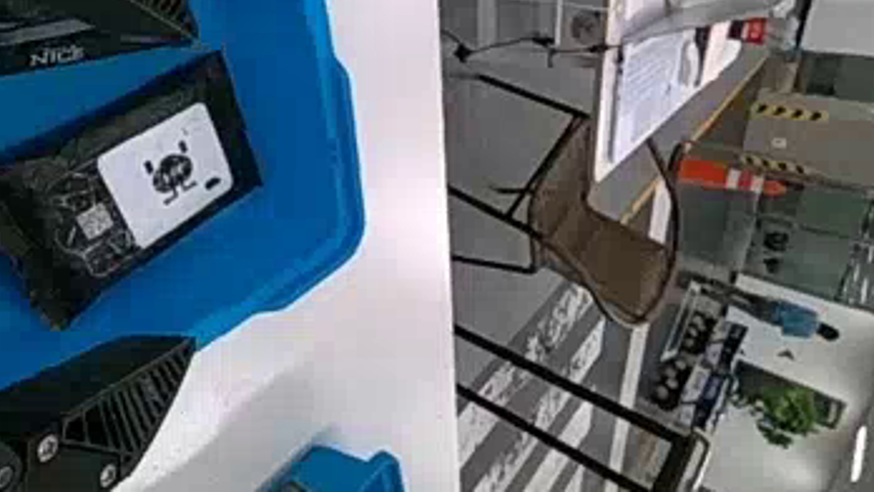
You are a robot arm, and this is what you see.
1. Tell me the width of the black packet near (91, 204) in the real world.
Approx. 0.08 m
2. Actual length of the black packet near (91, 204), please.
Approx. 0.13 m
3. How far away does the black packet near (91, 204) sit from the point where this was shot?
Approx. 0.26 m
